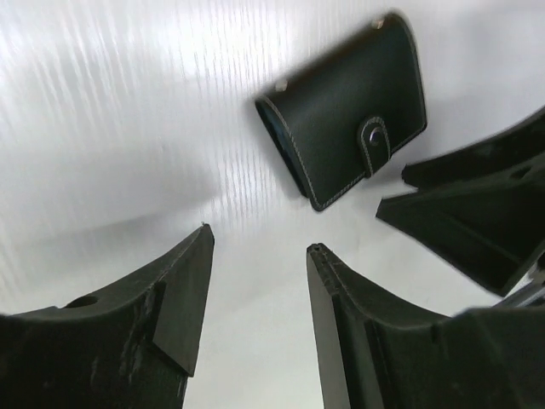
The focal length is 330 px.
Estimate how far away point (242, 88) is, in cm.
17.5
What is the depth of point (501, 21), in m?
0.264
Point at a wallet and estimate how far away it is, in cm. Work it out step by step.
Pixel: (337, 118)
Edges: (322, 57), (387, 161)
Apparent size = sqrt((387 - 322)**2 + (161 - 57)**2) = 123 px
Physical size ~ 7.6 cm
Depth = focal length * physical size / apparent size = 330 * 7.6 / 123 = 20.4 cm
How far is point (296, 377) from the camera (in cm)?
26.4
